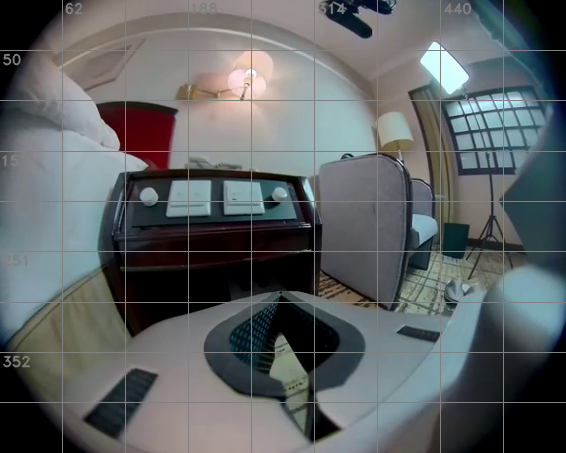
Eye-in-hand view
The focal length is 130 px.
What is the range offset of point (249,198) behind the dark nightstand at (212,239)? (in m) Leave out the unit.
0.042
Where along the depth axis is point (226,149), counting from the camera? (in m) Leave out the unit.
0.701
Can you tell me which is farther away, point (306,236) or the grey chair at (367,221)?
grey chair at (367,221)
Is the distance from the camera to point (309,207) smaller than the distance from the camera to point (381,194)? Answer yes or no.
Yes
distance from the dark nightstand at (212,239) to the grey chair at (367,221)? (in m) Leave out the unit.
0.582
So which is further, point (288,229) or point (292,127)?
point (292,127)
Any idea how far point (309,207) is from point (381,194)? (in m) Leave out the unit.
0.344
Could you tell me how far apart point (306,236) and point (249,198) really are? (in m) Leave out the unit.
0.168
